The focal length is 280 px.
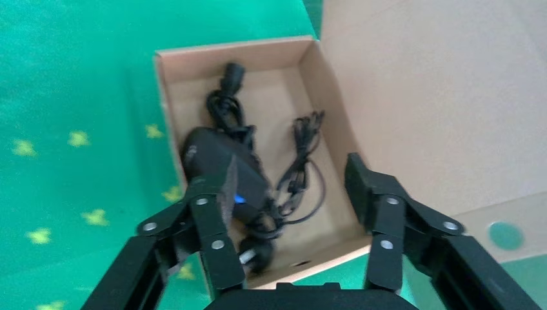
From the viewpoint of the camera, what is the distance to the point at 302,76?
40.3cm

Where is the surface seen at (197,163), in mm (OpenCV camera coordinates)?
(-80, 5, 288)

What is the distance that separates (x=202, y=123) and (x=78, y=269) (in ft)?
0.650

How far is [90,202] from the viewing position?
0.292m

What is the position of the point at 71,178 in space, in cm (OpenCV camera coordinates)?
(-21.4, 2.1, 29.3)

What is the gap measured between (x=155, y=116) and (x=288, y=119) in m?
0.170

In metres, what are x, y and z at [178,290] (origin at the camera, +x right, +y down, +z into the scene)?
(-0.102, 0.139, 0.295)

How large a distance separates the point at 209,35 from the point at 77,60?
177 millimetres

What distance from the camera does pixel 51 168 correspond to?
28.9cm

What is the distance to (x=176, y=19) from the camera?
408mm

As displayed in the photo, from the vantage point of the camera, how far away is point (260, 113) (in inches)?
14.81

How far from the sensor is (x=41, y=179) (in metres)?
0.283

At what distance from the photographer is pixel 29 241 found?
0.264m

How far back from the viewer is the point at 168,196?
0.323 metres

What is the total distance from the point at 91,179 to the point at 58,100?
100mm

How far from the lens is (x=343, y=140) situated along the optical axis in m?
0.356

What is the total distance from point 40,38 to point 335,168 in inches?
15.50

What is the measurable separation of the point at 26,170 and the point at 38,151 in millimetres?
22
